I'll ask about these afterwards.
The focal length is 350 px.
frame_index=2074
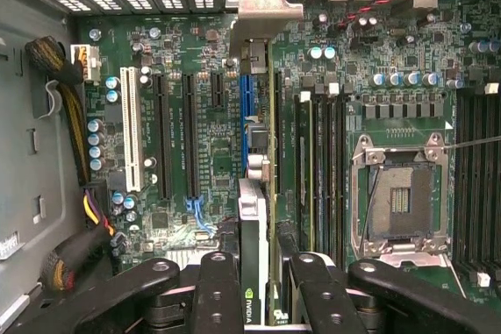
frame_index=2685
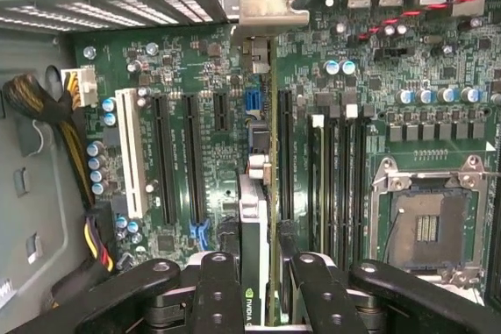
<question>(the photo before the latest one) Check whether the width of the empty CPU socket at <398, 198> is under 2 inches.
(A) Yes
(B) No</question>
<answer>(B)</answer>
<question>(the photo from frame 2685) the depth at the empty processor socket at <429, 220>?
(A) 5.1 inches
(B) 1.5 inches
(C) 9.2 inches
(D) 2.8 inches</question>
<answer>(C)</answer>
